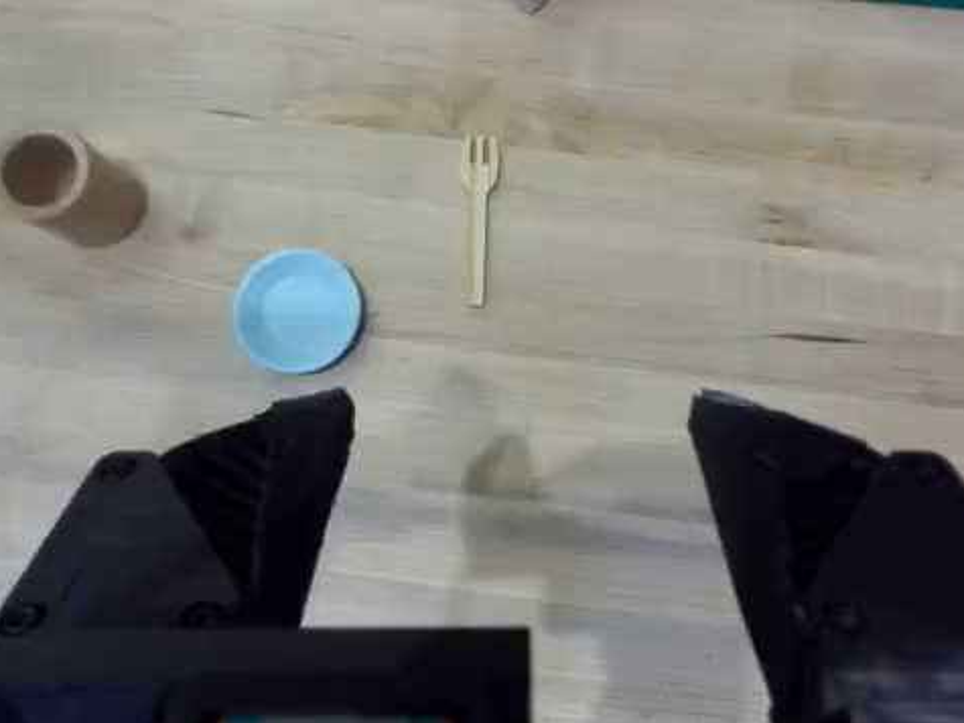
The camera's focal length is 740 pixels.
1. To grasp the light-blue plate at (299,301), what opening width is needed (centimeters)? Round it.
8 centimeters
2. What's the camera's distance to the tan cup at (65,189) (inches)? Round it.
18 inches
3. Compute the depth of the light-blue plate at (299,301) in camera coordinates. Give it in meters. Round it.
0.46 meters
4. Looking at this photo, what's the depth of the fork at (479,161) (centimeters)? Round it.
48 centimeters
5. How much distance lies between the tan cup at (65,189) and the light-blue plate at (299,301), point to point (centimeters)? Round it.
16 centimeters
